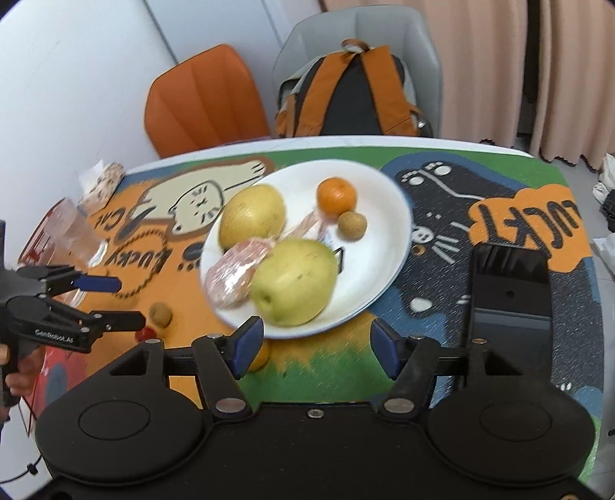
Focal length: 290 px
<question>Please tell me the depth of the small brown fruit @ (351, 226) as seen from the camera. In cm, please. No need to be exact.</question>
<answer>around 26 centimeters</answer>
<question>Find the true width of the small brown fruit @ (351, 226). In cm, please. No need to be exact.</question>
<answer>around 3 centimeters</answer>
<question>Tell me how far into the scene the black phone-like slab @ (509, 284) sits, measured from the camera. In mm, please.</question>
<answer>around 200 millimeters</answer>
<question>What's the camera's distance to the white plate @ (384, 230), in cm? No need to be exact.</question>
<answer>around 26 centimeters</answer>
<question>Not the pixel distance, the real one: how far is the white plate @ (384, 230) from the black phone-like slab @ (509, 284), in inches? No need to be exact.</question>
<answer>around 5 inches</answer>
